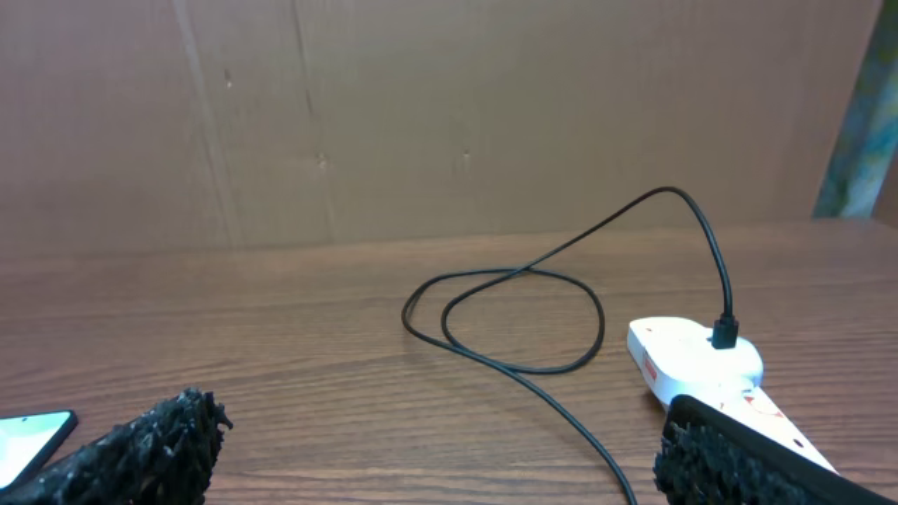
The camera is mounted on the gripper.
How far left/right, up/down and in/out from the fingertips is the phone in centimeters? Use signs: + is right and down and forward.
(-31.2, 19.7, 17.8)
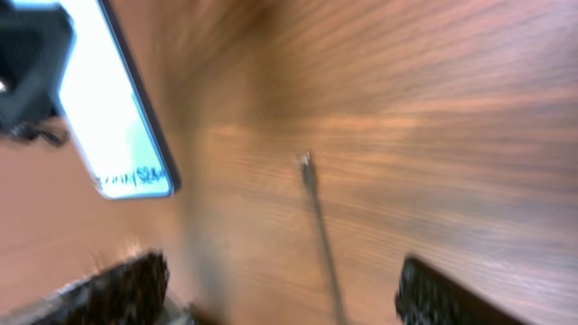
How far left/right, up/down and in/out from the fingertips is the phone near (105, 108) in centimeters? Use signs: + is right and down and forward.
(-10.0, -3.1, 8.4)
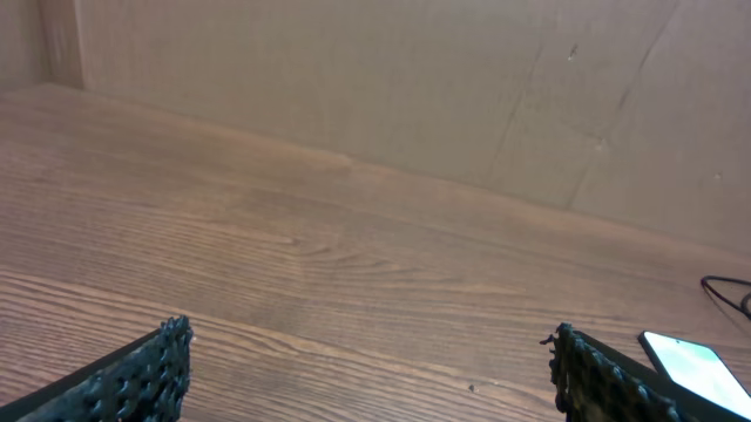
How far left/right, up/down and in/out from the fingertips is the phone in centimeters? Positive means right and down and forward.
(29.2, 21.0, 18.9)
